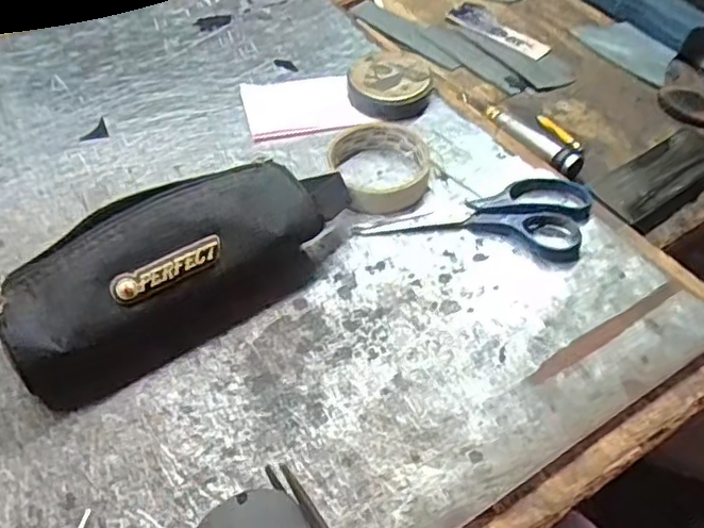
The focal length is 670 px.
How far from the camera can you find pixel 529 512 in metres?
0.385

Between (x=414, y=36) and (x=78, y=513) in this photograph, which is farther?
(x=414, y=36)

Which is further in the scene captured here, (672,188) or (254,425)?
(672,188)

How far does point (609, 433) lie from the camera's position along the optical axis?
1.353ft

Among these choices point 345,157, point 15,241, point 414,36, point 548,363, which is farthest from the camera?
point 414,36

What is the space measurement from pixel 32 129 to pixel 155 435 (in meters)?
0.323

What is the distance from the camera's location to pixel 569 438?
403mm

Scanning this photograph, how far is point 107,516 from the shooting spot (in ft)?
1.249

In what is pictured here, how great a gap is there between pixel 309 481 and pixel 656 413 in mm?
221

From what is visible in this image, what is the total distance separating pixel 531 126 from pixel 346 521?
1.312 feet

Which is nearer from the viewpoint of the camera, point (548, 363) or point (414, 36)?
point (548, 363)

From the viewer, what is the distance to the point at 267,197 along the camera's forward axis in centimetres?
45.4

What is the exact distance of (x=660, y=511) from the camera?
123.2cm

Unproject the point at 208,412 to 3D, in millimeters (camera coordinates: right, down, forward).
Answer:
(-90, 94, 422)

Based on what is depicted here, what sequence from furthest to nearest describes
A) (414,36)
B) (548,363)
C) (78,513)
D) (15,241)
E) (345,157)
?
(414,36) → (345,157) → (15,241) → (548,363) → (78,513)

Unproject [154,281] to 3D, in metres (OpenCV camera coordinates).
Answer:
(-0.122, 0.011, 0.413)

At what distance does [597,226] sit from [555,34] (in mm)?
320

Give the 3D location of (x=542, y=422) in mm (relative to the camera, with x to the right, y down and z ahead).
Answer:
(117, 97, 411)

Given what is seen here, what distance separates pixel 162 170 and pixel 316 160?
129mm

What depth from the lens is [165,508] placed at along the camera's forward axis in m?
0.384

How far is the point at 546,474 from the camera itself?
1.309 ft

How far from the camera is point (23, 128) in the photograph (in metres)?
0.585

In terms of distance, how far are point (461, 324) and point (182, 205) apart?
0.203 meters
